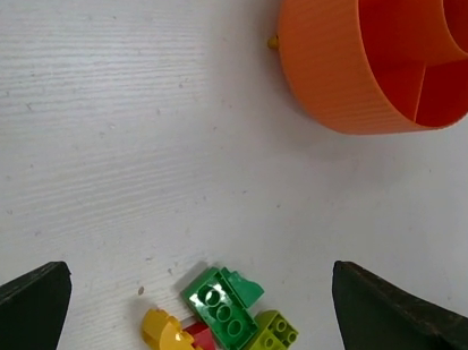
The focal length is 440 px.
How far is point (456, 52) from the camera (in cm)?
26.4
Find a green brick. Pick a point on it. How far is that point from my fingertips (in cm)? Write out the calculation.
Where the fingertips would meet: pixel (197, 271), depth ~ 14.9 cm
Green brick: pixel (220, 296), depth ~ 32.0 cm
Ahead = object depth - fingertip depth = 32.0 - 14.9 = 17.1 cm
Right of the fingertips ~ 1.0 cm
Down from the fingertips ~ 3.7 cm
Straight-line distance = sqrt(ahead**2 + right**2 + down**2) = sqrt(17.1**2 + 1.0**2 + 3.7**2) = 17.5 cm
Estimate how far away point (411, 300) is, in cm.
10.4
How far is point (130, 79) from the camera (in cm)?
28.4
